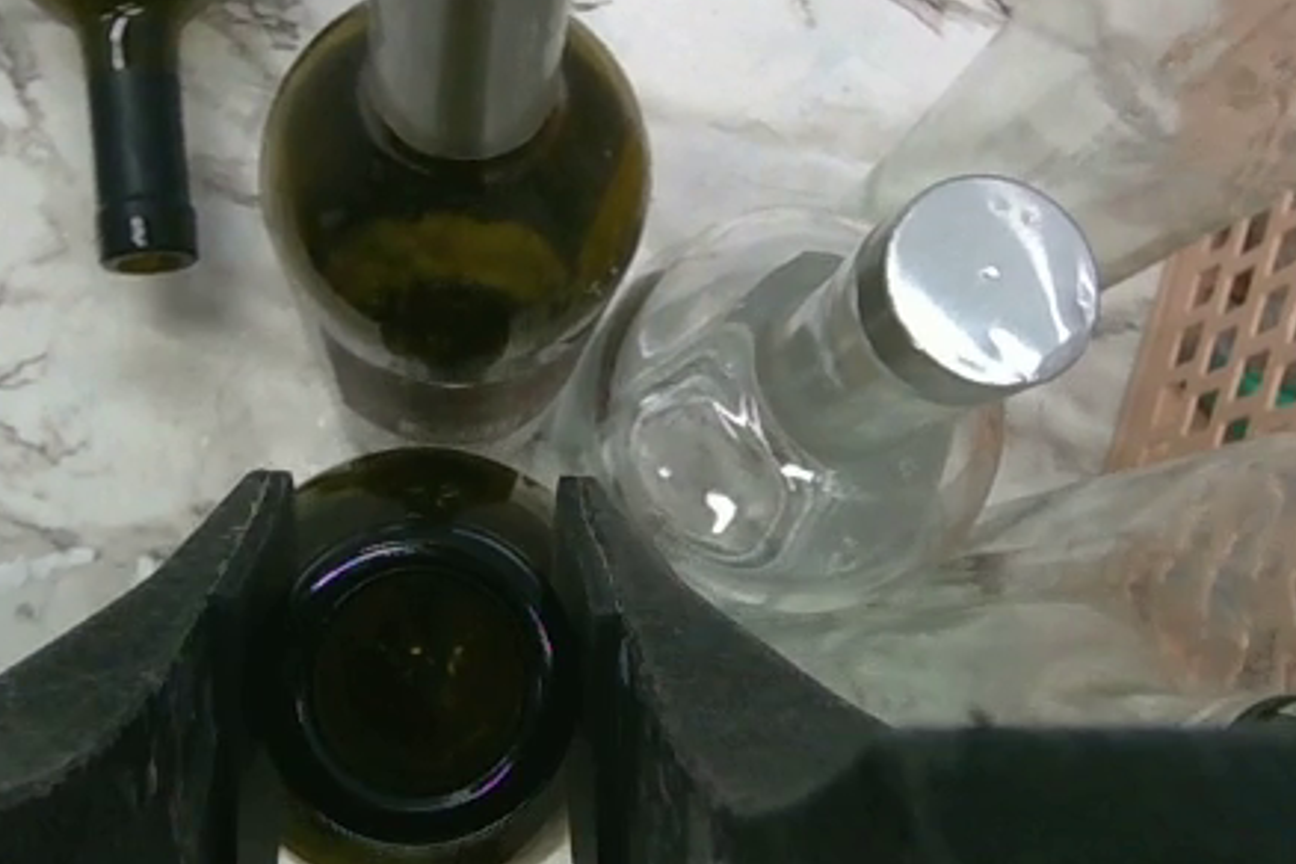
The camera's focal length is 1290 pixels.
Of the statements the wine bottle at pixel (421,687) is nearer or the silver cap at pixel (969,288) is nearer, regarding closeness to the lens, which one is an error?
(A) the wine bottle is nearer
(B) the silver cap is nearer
B
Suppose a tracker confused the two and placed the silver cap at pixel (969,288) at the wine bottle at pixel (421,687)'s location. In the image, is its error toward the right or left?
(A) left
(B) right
A
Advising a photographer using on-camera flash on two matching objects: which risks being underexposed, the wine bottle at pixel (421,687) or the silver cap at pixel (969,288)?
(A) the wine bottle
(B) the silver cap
B
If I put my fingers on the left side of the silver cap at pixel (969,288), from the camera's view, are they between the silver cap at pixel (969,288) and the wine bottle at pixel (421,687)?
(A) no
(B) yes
B
